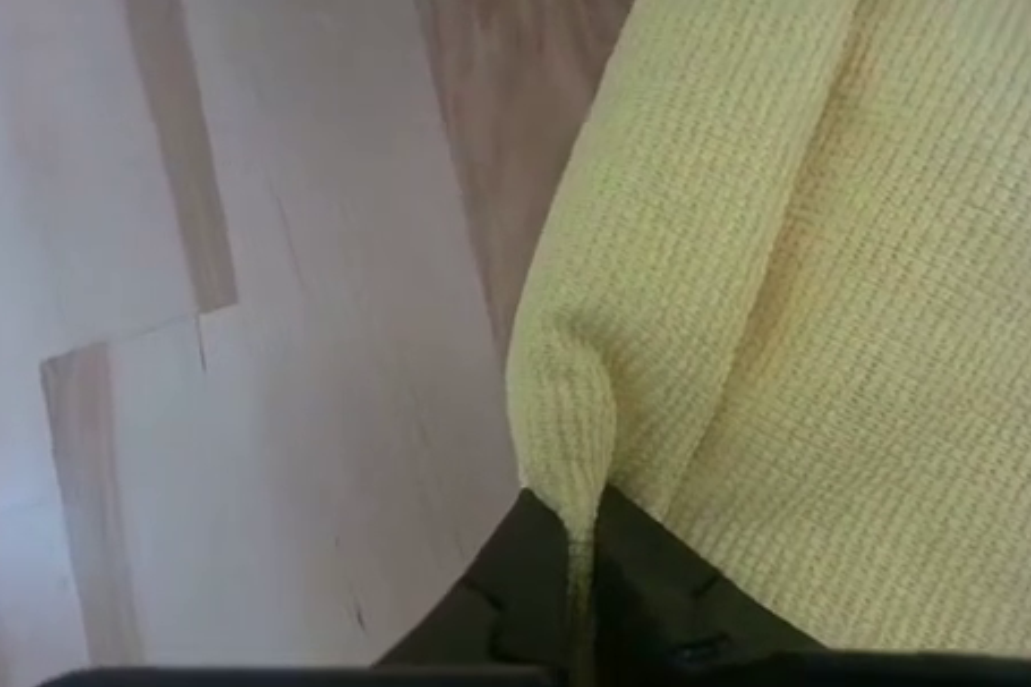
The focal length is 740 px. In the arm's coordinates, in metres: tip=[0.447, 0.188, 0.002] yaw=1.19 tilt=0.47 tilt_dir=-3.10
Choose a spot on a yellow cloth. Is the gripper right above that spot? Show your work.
Yellow cloth: pixel (862, 332)
Going straight down, the gripper lands at: (557, 507)
Error right in the picture ≈ 0.043 m
Error up in the picture ≈ 0.026 m
Picture right, in the arm's axes = (cos(yaw), sin(yaw)) = (cos(1.19), sin(1.19)) = (0.372, 0.928)
Picture up, in the arm's axes = (-sin(yaw), cos(yaw)) = (-0.928, 0.372)
Move = error right × picture right + error up × picture up = 0.043 × (0.372, 0.928) + 0.026 × (-0.928, 0.372) = (-0.008, 0.050) m
Target = tip + move = (0.447, 0.188) + (-0.008, 0.050) = (0.439, 0.238) m
Length of the move = √((-0.008)² + 0.050²) = 0.051 m
Lined up (within 0.02 m)? 0.051 ≥ 0.02, so no
